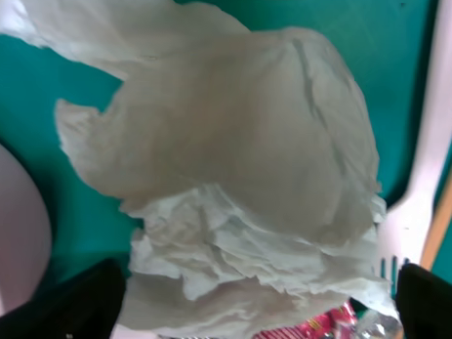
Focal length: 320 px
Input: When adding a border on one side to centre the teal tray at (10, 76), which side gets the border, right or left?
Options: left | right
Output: left
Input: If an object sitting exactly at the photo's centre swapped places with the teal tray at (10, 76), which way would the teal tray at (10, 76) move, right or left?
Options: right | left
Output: right
